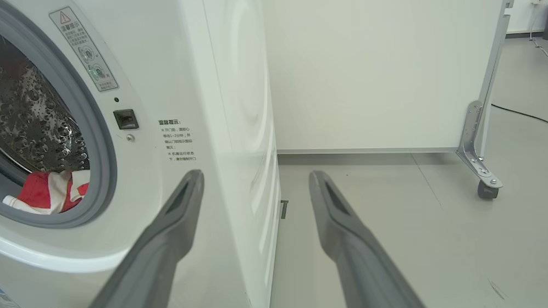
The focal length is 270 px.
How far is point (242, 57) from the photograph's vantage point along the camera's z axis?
0.412 metres

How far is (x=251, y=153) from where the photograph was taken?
0.445m

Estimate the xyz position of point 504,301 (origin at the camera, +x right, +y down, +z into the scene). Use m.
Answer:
(0.471, 0.303, 0.566)

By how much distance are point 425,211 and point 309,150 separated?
408mm

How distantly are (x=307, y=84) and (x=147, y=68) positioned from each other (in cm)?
71.6

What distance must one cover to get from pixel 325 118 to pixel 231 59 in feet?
2.097

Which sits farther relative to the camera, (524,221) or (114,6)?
(524,221)

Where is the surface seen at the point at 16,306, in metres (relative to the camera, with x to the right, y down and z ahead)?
(-0.573, 0.340, 0.500)

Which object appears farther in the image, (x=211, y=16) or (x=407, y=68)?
(x=407, y=68)

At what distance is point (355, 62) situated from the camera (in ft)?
2.831

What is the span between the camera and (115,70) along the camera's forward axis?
25.4cm

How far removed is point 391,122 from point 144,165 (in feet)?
2.726

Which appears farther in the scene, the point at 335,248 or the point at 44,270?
the point at 44,270

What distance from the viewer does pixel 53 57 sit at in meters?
0.250

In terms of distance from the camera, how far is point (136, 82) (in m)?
0.240

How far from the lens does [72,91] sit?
0.264 m

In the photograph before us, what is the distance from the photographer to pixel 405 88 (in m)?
0.886
